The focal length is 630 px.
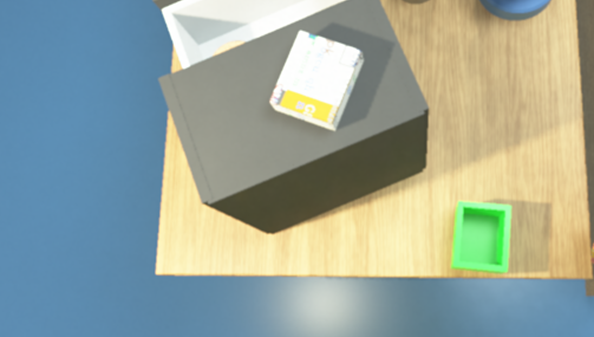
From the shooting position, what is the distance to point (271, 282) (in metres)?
1.871

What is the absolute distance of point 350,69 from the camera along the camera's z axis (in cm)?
66.0

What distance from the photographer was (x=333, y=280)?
6.023 feet

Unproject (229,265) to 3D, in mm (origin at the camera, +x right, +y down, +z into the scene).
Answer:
(-103, 150, 981)

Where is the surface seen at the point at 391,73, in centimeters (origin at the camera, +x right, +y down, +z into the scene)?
(10.3, -10.3, 68.1)

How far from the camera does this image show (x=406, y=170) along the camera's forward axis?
90.3 cm

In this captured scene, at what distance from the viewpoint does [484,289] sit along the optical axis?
174.8cm

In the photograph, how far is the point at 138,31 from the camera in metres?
2.134

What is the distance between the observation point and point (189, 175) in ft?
3.362

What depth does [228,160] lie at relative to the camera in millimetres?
695

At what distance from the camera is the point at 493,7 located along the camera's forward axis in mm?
962

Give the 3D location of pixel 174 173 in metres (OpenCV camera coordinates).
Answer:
(-0.196, 0.008, 1.031)
